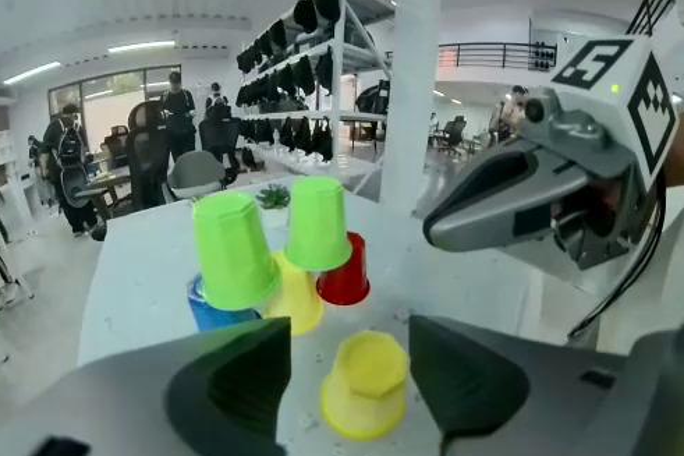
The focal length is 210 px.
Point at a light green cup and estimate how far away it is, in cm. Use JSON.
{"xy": [319, 244], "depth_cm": 19.3}
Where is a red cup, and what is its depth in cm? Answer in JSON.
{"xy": [344, 285], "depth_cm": 24.6}
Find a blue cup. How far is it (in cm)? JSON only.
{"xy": [208, 320], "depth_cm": 15.3}
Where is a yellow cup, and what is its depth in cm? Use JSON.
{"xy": [298, 301], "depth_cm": 20.3}
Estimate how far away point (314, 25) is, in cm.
107.9
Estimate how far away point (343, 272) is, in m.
0.240
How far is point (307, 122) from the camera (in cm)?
134.8
